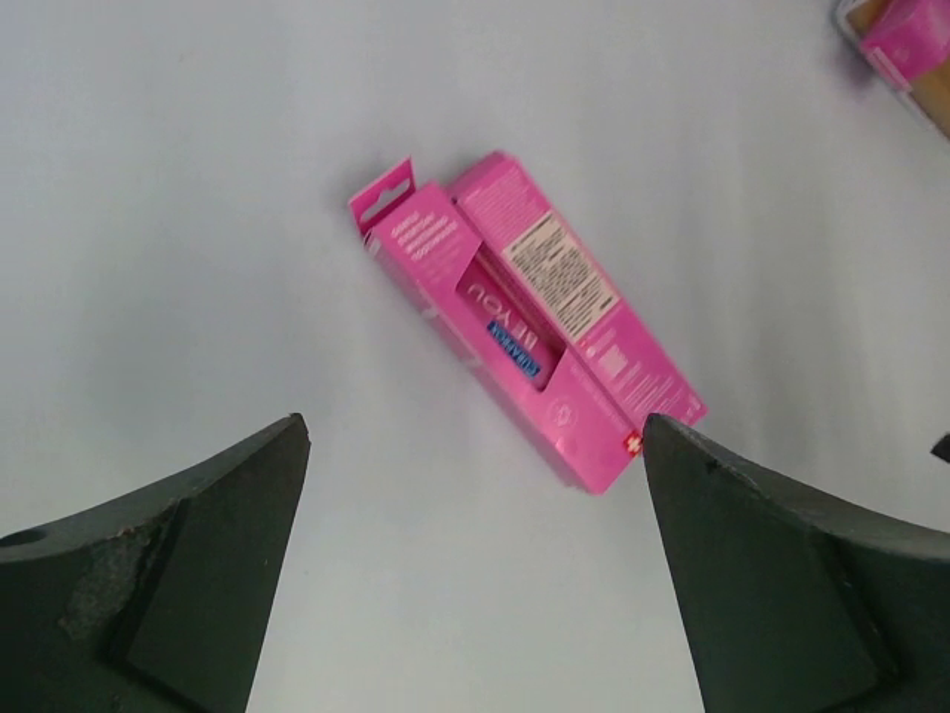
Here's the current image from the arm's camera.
If you measured the bright pink toothpaste carton near (486,311) with a tape, what would you get along its longest side?
0.171 m.
width of the bright pink toothpaste carton near (486,311)?
0.045 m.
I'd like the distance from the camera to the bright pink toothpaste carton near (486,311).
0.260 m.
